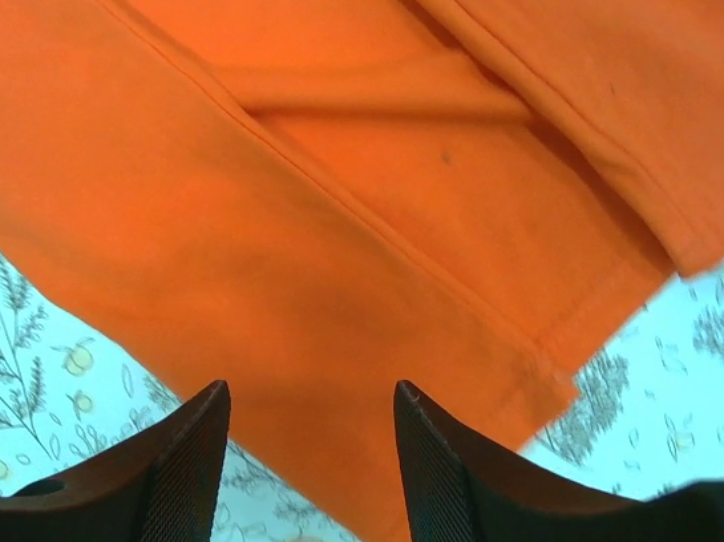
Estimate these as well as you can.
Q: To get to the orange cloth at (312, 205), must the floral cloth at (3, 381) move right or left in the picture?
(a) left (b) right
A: (b)
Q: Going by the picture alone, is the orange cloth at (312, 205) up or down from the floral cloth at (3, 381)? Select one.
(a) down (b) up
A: (b)
